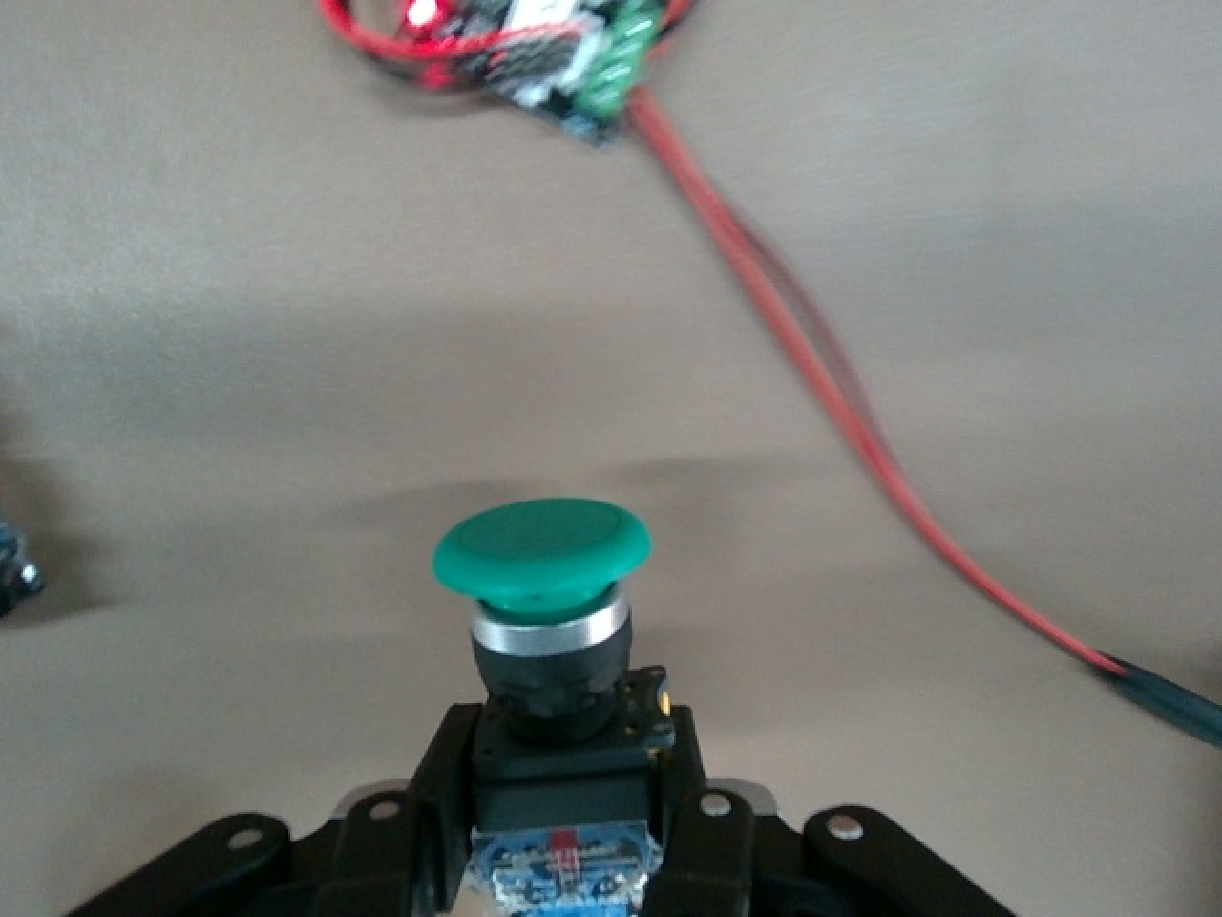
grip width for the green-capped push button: 3.6 centimeters.
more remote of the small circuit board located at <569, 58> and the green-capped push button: The small circuit board.
